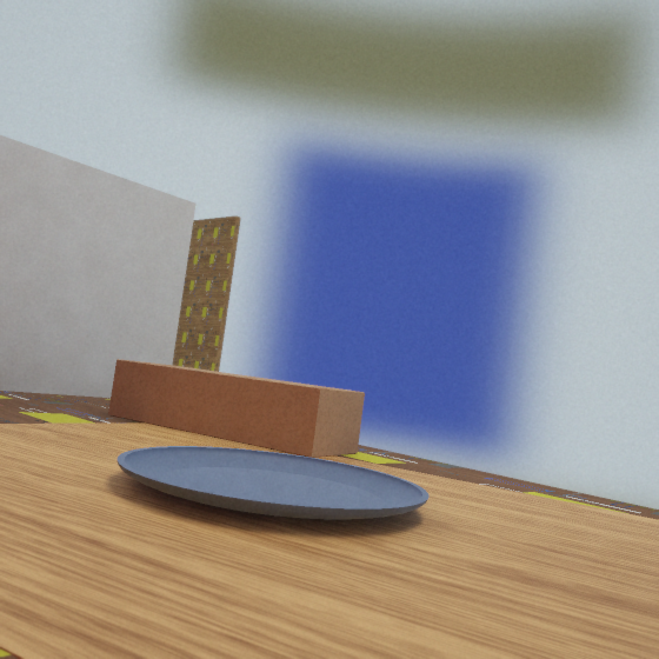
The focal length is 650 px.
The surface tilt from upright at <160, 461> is 70 deg.
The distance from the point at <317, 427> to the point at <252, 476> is 153 mm.
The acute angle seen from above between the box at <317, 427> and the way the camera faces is 59 deg.
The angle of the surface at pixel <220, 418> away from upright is 0 deg.
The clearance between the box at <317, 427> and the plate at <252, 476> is 94 mm.
